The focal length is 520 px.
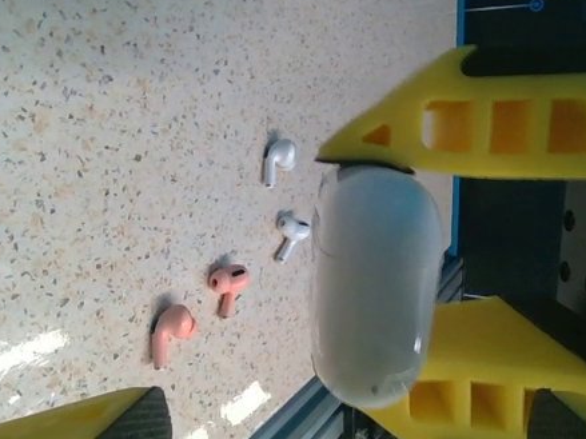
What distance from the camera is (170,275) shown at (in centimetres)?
26.8

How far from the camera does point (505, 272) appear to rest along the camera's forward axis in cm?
76.1

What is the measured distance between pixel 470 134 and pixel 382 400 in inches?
2.07

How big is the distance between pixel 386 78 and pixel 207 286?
286 mm

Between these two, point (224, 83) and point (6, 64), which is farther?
point (224, 83)

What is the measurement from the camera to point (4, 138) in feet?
0.637

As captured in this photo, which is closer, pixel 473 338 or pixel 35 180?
pixel 473 338

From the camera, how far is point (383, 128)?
4.09 inches

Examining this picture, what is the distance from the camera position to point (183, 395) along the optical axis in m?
0.284

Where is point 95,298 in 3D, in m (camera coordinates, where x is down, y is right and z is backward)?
(0.034, -0.085, -0.232)

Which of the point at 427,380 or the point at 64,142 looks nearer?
the point at 427,380

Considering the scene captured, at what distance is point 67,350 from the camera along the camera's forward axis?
22.2cm

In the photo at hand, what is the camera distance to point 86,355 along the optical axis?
0.757ft

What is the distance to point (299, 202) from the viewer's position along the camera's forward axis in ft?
1.204

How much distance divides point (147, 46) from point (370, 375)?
0.673ft

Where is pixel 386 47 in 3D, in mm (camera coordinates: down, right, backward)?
(-159, 87, -474)

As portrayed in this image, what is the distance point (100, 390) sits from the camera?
0.238m

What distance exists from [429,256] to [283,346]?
294 millimetres

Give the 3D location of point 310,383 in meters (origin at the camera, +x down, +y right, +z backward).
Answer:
(0.129, 0.014, -0.406)

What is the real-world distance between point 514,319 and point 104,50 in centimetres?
19.3

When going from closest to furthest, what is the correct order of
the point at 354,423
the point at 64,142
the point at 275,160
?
1. the point at 64,142
2. the point at 275,160
3. the point at 354,423

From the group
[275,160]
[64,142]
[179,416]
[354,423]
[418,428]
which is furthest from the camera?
[354,423]

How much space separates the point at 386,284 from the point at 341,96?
341 mm
